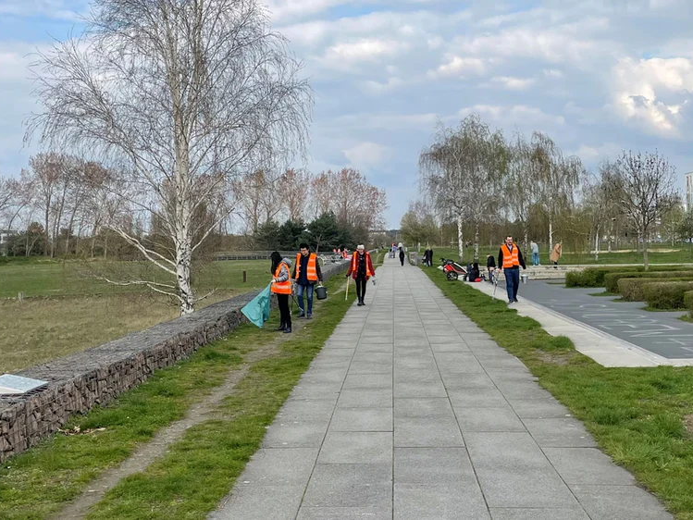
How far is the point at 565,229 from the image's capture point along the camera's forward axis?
5267 cm

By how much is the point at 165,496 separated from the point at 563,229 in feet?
170

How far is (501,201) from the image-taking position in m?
57.8

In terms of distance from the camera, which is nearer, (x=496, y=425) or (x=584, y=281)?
(x=496, y=425)

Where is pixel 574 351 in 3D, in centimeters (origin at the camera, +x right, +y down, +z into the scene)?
(346, 139, 1143)

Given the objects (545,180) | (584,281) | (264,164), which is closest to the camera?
(264,164)

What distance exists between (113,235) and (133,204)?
2.16 m

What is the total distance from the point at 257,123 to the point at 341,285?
17.3 m

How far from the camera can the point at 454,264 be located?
36.3 m

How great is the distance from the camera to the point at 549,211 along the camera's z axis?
58.6m

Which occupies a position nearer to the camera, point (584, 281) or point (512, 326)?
point (512, 326)

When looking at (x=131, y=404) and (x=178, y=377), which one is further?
(x=178, y=377)

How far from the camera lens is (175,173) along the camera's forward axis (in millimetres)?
17605

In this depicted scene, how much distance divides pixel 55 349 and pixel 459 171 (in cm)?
4079

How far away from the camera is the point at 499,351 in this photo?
11823 mm

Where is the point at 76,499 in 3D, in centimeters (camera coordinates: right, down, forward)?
(-178, 158, 495)

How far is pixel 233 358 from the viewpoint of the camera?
11.5 meters

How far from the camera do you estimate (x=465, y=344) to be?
12.7 m

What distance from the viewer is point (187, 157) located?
17480 mm

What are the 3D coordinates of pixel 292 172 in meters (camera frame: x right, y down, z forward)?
(-1.28, -2.08, 17.89)

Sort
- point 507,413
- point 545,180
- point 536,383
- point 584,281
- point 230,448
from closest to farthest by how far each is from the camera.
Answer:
point 230,448 < point 507,413 < point 536,383 < point 584,281 < point 545,180

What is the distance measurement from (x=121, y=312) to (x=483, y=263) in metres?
36.0

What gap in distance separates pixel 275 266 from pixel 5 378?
28.7ft
